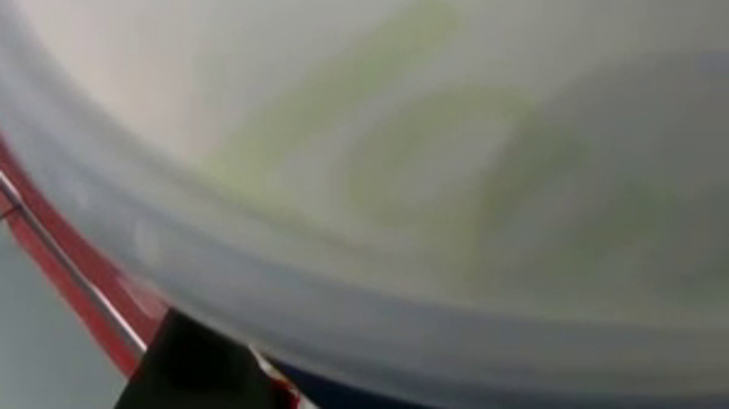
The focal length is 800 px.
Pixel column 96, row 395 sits 1.28 meters from the camera.
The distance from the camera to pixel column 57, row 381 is 1.31 meters.
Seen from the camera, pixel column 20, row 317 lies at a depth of 1.37 meters.
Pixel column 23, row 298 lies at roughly 1.38 meters from the camera.
